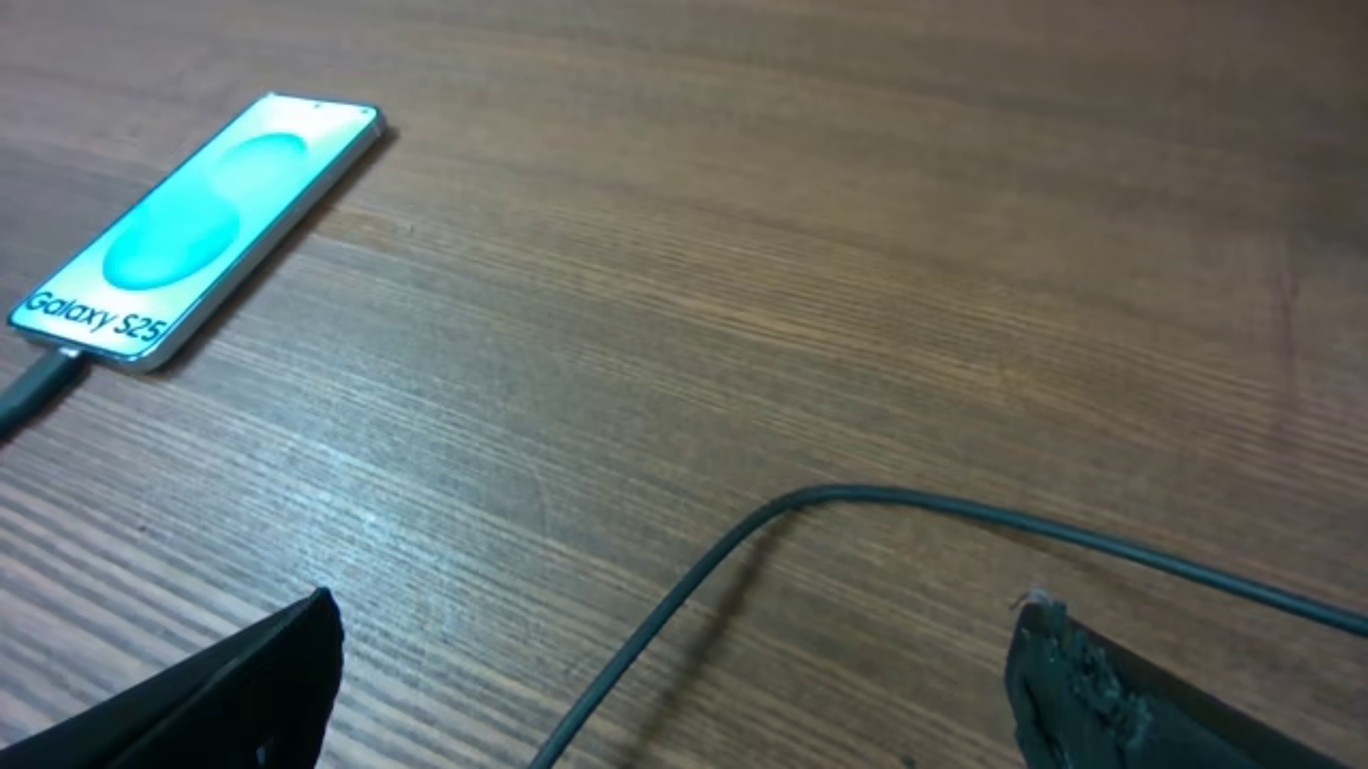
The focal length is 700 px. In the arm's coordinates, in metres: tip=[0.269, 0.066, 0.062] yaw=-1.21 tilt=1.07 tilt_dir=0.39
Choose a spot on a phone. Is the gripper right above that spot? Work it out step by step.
Phone: pixel (120, 306)
Where the gripper would land: (692, 735)
Gap right in the picture ≈ -0.196 m
Gap up in the picture ≈ 0.132 m
Picture right, in the arm's axes = (cos(yaw), sin(yaw)) = (cos(-1.21), sin(-1.21)) = (0.353, -0.936)
Picture up, in the arm's axes = (-sin(yaw), cos(yaw)) = (0.936, 0.353)
Move = gap right · picture right + gap up · picture up = -0.196 · (0.353, -0.936) + 0.132 · (0.936, 0.353) = (0.054, 0.230) m
Goal = tip + move = (0.269, 0.066) + (0.054, 0.230) = (0.323, 0.296) m
Distance to move = √(0.054² + 0.230²) = 0.236 m
Lined up (within 0.02 m)? 0.236 ≥ 0.02, so no
